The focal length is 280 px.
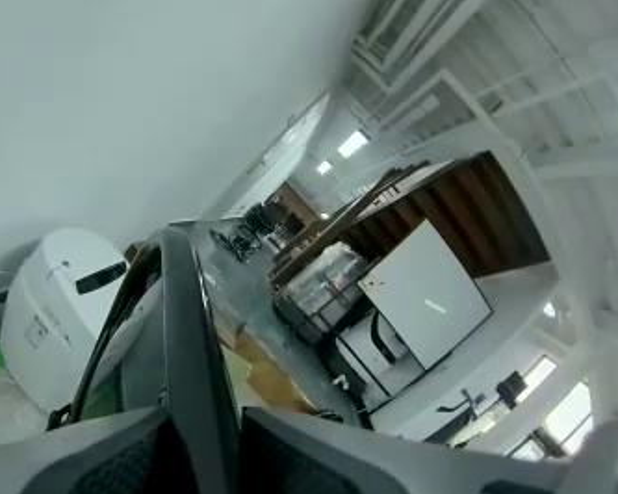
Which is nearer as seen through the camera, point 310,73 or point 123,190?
point 123,190

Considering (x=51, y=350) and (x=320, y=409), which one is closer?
(x=51, y=350)

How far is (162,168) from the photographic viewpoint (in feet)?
4.042

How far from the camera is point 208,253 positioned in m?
2.747

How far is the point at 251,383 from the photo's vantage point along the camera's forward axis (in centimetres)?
203.3

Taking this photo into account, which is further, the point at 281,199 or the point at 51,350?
the point at 281,199

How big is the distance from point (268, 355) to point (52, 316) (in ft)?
5.564

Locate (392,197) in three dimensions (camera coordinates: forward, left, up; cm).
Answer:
(350.4, -100.2, 58.0)

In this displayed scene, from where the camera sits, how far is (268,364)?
204.1 cm

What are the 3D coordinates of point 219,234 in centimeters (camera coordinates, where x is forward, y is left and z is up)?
(356.4, 114.6, 17.0)

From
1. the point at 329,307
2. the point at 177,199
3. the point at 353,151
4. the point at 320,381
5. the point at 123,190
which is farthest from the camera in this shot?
the point at 353,151

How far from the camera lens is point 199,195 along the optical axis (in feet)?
7.187

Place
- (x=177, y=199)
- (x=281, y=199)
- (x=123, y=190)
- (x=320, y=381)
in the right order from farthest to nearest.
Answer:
(x=281, y=199) → (x=320, y=381) → (x=177, y=199) → (x=123, y=190)

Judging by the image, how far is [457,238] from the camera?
3138mm

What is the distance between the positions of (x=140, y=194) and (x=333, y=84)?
252.7 centimetres

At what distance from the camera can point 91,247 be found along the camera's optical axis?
2.413 feet

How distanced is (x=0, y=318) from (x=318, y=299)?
9.247 feet

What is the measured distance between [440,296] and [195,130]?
262.1cm

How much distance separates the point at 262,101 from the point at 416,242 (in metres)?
1.862

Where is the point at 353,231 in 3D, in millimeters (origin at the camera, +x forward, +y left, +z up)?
(3986, -604, 213)

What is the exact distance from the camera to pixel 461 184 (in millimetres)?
2854

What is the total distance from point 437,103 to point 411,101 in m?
0.287

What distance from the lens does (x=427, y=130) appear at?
3.124 metres
